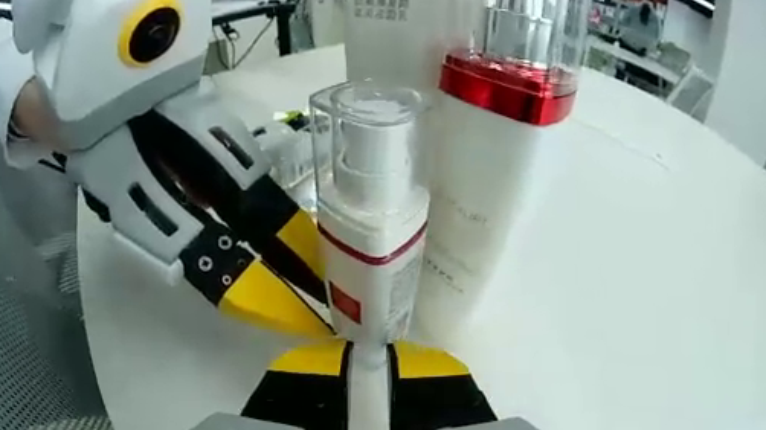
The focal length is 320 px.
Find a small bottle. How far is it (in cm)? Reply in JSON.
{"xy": [371, 191], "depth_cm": 7.9}
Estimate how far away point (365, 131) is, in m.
0.07
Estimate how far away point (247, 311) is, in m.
0.11
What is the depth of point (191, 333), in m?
0.15
